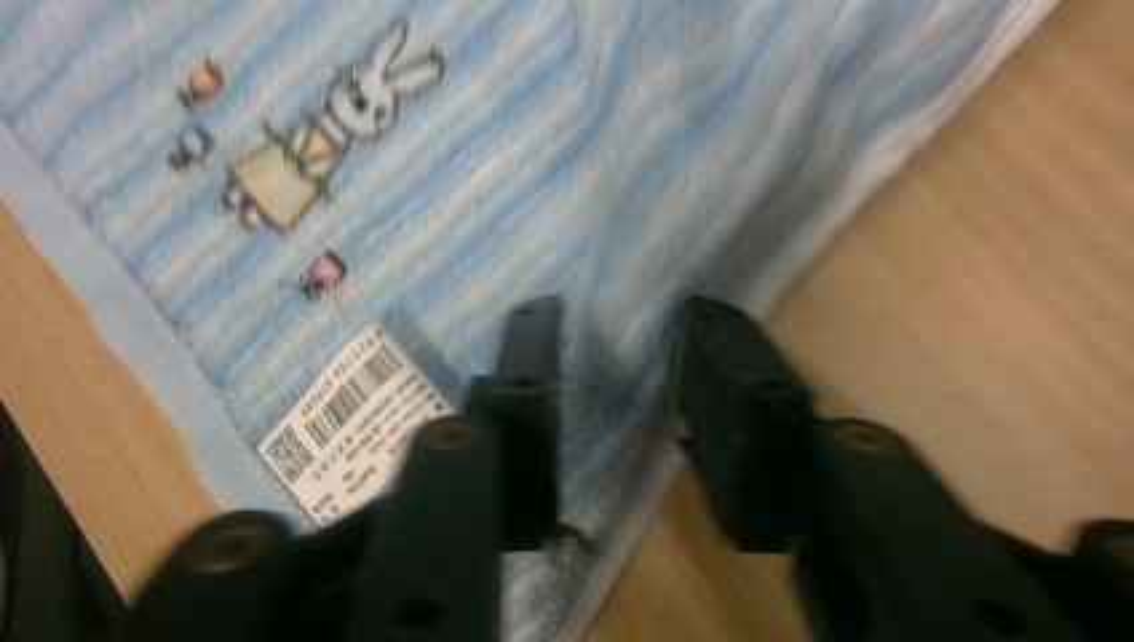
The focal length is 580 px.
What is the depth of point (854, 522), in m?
0.059
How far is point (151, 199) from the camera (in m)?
0.144
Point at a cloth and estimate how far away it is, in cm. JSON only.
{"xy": [619, 153], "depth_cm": 10.8}
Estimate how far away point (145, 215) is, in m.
0.144
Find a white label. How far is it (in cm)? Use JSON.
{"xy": [332, 448], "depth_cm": 12.4}
